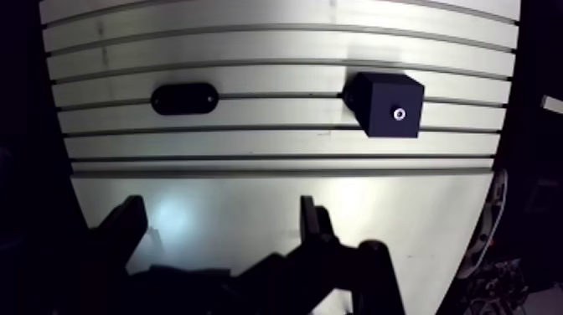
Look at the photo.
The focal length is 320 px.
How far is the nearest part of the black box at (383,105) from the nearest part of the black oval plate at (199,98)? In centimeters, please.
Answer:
18 centimetres
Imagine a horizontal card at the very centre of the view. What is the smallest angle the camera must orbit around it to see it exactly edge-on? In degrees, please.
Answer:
65°
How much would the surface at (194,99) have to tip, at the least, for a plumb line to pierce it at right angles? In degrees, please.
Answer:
14°
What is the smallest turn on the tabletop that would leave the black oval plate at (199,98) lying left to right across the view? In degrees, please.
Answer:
1°
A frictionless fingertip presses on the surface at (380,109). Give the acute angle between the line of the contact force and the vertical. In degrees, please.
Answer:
1°
